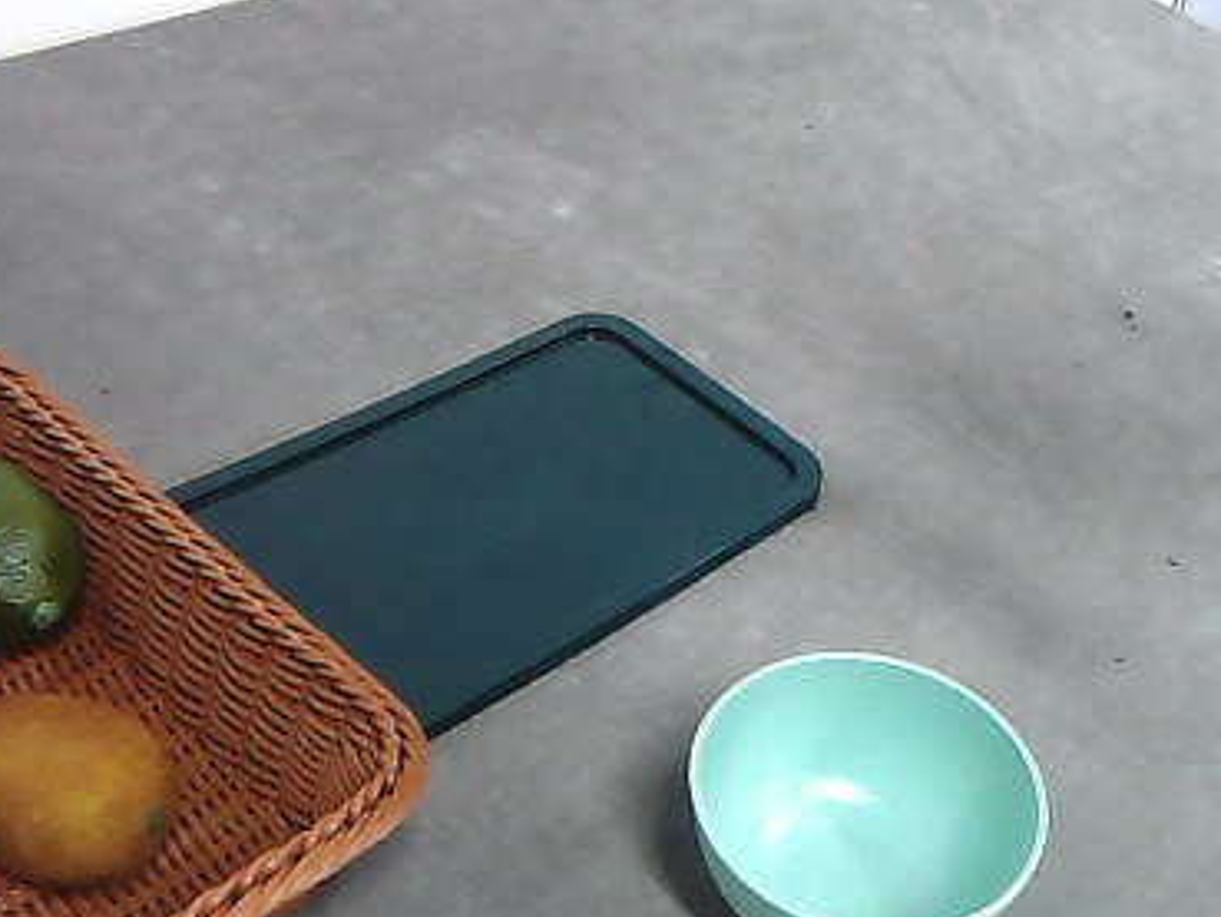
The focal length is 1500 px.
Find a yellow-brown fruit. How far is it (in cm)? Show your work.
Position in the image: (57, 789)
Opposite edges: (10, 874), (97, 700)
Size in pixels = √((97 - 10)² + (874 - 700)²) = 195 px
Physical size ≈ 5.8 cm
Depth = focal length × physical size / size in pixels = 1500 × 5.8 / 195 = 44.6 cm
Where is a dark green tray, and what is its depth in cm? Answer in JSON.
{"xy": [501, 501], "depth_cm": 63.7}
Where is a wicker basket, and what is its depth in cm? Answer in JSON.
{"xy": [289, 852], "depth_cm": 43.4}
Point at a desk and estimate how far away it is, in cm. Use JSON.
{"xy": [1080, 488], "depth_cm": 70.5}
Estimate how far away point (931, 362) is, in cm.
75.8
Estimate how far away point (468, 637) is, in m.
0.581
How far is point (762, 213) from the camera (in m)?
0.829
